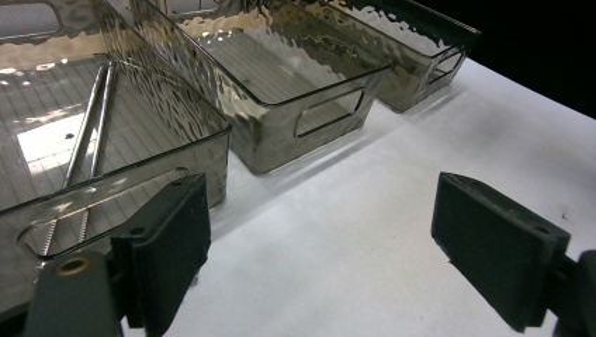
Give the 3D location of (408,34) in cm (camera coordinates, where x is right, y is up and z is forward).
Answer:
(17.1, 20.9, 47.0)

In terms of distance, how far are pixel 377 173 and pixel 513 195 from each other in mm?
146

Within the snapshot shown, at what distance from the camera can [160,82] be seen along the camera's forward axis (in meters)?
0.251

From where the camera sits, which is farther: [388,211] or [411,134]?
[411,134]

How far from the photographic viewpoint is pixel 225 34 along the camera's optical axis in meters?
0.436

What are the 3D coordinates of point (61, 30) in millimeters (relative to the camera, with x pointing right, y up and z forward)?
(-245, 144, 313)

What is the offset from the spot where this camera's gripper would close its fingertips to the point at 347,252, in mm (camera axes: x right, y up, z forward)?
(28, -56, 119)

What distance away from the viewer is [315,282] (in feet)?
0.694

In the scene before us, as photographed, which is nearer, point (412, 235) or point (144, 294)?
point (144, 294)

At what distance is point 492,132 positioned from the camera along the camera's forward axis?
0.385 metres

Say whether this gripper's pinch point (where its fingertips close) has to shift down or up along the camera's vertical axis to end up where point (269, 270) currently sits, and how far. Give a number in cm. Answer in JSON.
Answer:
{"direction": "down", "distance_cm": 6.3}

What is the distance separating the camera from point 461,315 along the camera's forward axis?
21.3 cm

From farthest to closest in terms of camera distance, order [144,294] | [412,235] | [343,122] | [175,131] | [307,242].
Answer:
[343,122], [175,131], [412,235], [307,242], [144,294]

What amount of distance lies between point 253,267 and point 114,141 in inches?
6.59

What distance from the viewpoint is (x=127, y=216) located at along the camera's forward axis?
0.711 ft

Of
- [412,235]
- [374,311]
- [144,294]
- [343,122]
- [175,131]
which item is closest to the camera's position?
[144,294]

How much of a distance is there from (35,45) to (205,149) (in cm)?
27.2

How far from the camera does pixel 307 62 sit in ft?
1.235

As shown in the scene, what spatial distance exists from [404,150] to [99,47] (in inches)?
14.15

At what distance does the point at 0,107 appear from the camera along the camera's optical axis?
0.879 ft

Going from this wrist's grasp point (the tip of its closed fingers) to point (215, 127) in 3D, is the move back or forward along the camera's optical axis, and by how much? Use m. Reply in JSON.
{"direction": "forward", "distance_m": 0.093}

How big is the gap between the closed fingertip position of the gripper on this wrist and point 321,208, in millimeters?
146

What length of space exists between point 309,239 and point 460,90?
1.169 feet

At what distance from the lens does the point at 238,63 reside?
0.388 m

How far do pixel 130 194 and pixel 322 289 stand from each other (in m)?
0.159

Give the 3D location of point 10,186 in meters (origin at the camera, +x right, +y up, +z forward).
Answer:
(-0.207, -0.012, 0.218)
